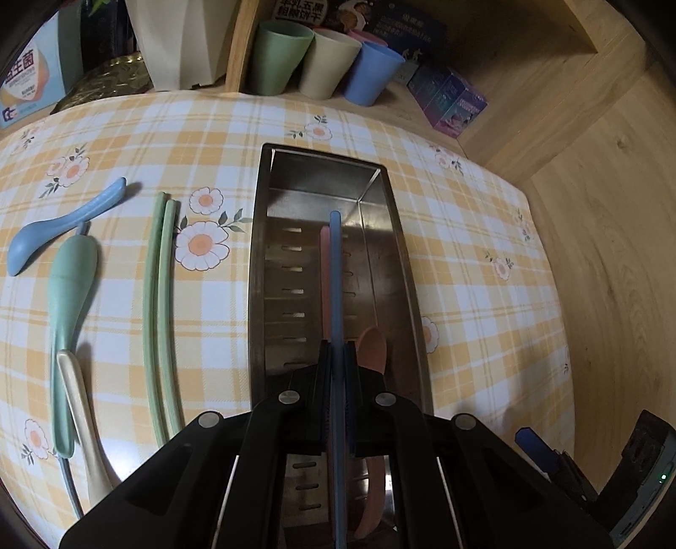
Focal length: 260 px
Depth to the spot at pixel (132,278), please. 13.0 centimetres.
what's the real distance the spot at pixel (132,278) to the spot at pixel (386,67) 39.0 centimetres.
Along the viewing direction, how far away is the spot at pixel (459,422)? 6.3 centimetres.
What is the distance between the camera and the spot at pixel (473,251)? 26.2 centimetres.
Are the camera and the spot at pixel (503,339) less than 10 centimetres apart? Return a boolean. False
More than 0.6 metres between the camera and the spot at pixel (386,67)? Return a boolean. False
